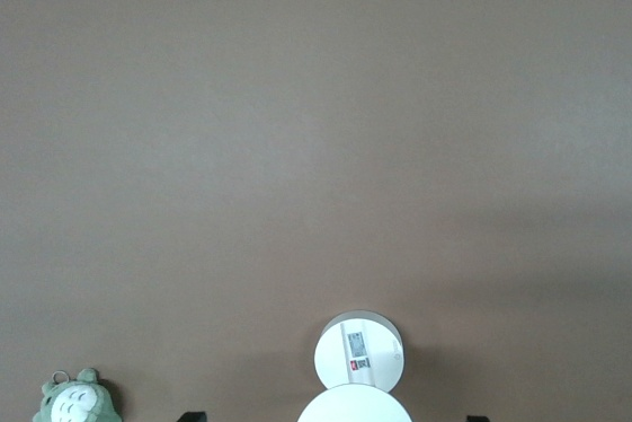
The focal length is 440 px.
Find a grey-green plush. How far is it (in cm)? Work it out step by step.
Location: (77, 407)
Edges: (33, 420), (109, 394)
Apparent size = √((109 - 33)² + (420 - 394)²) = 80 px
Physical size ≈ 11.1 cm
Distance = focal length · physical size / apparent size = 440 · 11.1 / 80 = 61.0 cm
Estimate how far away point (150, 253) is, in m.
0.585
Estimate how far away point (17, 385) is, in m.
0.636
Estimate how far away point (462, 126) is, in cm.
53.6
